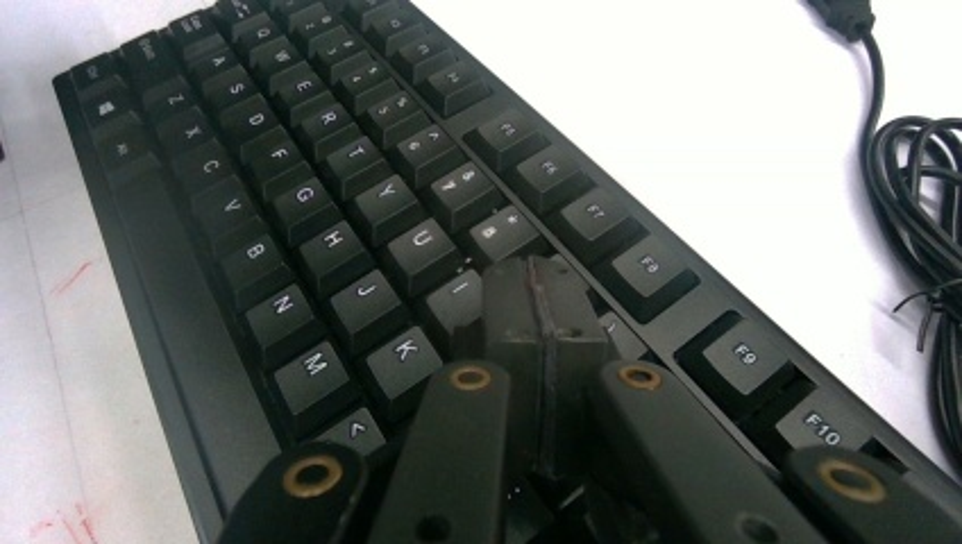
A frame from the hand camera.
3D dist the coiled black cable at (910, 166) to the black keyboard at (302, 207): 17.4 cm
